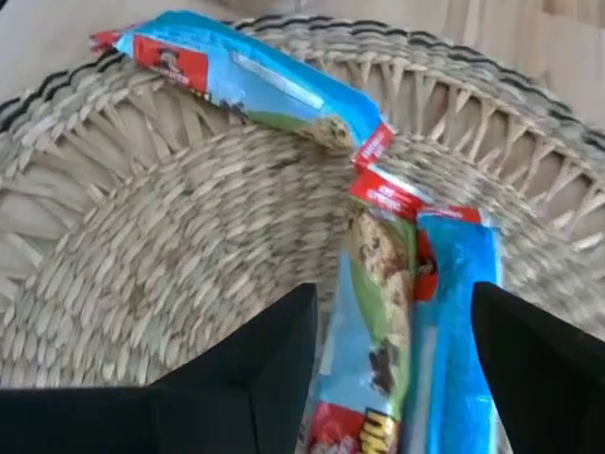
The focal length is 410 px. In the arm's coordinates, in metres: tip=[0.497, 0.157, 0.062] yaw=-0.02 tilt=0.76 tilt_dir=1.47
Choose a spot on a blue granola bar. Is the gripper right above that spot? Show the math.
Blue granola bar: at (388, 329)
Going straight down, the gripper lands at: (376, 322)
Offset right in the image ≈ 0.004 m
Offset up in the image ≈ -0.002 m
Image right, in the arm's axes = (cos(yaw), sin(yaw)) = (cos(-0.02), sin(-0.02)) = (1.000, -0.020)
Image up, in the arm's axes = (-sin(yaw), cos(yaw)) = (0.020, 1.000)
Move = offset right × image right + offset up × image up = 0.004 × (1.000, -0.020) + (-0.002) × (0.020, 1.000) = (0.004, -0.002) m
Goal = tip + move = (0.497, 0.157) + (0.004, -0.002) = (0.501, 0.155) m
Length of the move = √(0.004² + (-0.002)²) = 0.004 m
Lined up (within 0.02 m)? 0.004 < 0.02, so yes
